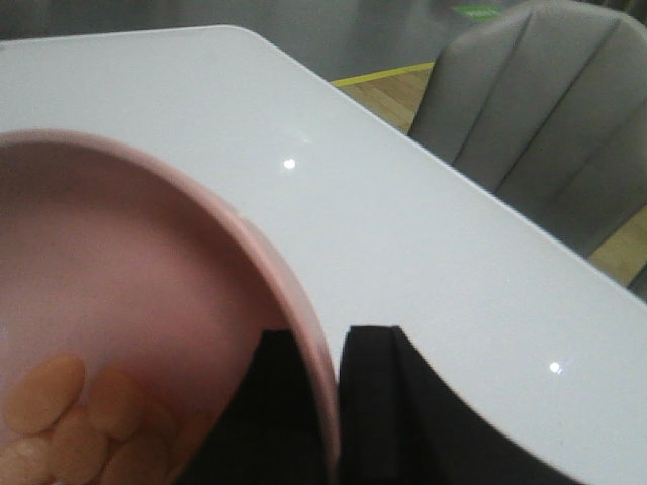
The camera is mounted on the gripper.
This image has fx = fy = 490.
How far is pixel x=215, y=91 away from pixel x=594, y=150? I need it in m. Number only.

0.66

How far is pixel x=395, y=444 away from pixel x=393, y=74? I need it in m. Number only.

2.43

How far is pixel x=10, y=289 away from pixel x=54, y=301? I need it in m. Number only.

0.01

Determine whether pixel x=54, y=301 or pixel x=215, y=91 is closer to the camera.

pixel x=54, y=301

